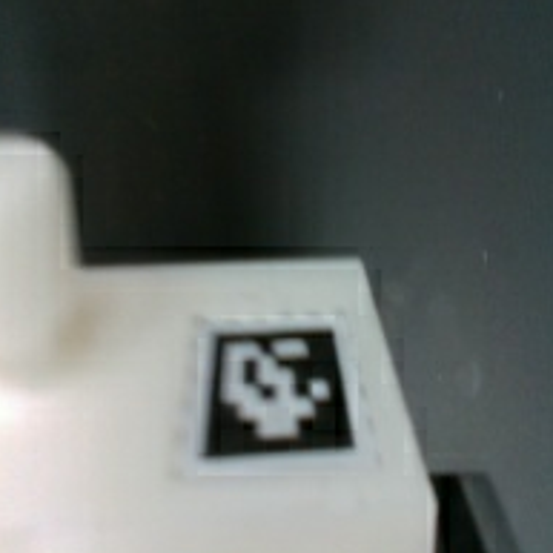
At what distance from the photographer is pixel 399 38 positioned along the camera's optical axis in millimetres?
132

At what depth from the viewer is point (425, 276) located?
0.150 metres

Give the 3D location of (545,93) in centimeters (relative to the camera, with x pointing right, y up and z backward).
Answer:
(8.3, 3.2, -13.7)

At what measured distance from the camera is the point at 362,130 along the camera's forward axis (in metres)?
0.138

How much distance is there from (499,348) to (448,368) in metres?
0.018

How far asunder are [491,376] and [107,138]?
136mm

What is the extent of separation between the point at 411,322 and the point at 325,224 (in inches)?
1.43

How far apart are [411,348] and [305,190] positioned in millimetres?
49

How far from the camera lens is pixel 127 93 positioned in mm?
135

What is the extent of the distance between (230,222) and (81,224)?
46mm

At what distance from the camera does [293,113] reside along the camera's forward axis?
137mm

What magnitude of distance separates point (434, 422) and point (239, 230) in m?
0.081

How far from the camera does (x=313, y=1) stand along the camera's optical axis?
0.130 m

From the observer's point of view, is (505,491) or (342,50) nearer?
(342,50)

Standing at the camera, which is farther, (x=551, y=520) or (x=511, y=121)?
(x=551, y=520)

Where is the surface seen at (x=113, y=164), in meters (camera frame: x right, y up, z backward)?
(-0.050, 0.019, -0.140)

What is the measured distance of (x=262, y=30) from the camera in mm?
132

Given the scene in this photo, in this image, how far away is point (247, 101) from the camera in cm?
13.6

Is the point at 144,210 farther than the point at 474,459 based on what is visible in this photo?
No

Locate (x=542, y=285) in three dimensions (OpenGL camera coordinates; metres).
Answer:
(0.091, -0.002, -0.151)

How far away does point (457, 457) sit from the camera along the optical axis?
0.166 meters
